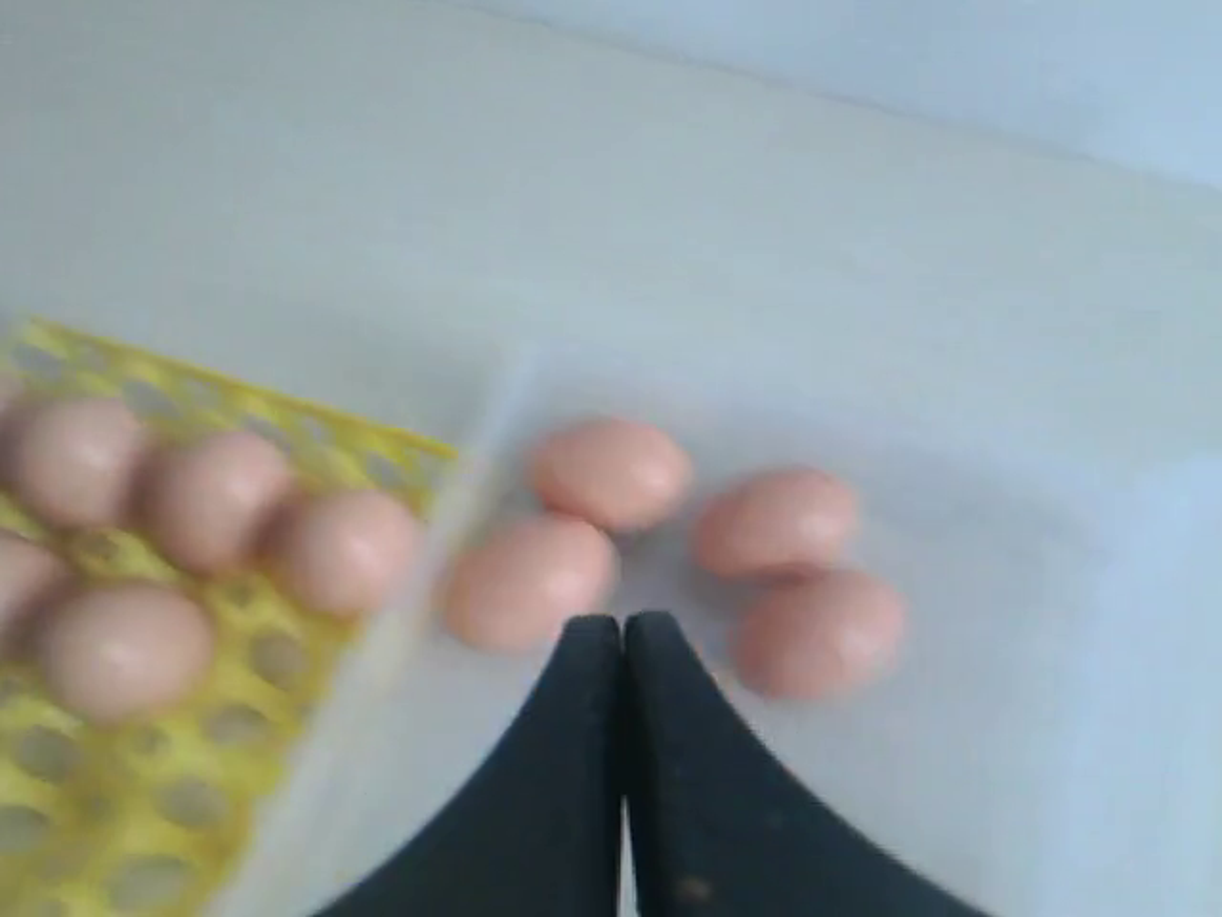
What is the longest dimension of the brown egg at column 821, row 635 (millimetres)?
It's about 57 millimetres long.
